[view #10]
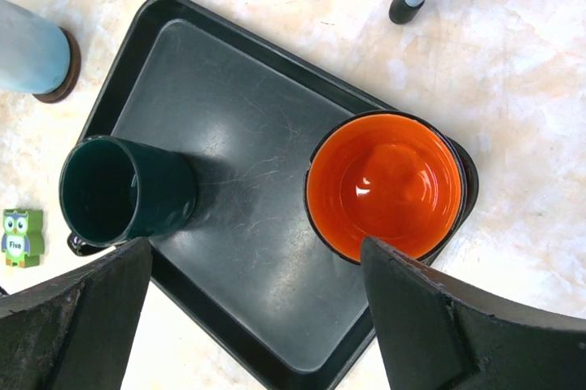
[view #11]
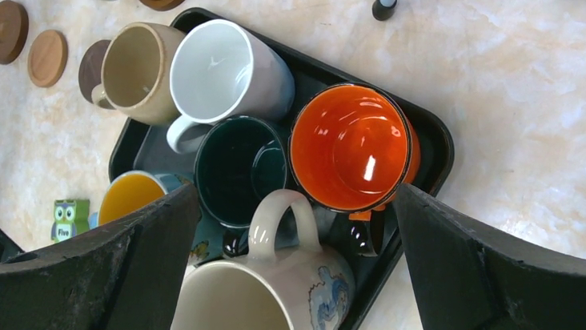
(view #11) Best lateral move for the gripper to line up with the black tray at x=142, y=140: left.
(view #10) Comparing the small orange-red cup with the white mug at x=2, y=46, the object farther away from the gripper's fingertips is the white mug.
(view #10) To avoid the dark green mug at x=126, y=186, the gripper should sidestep right.
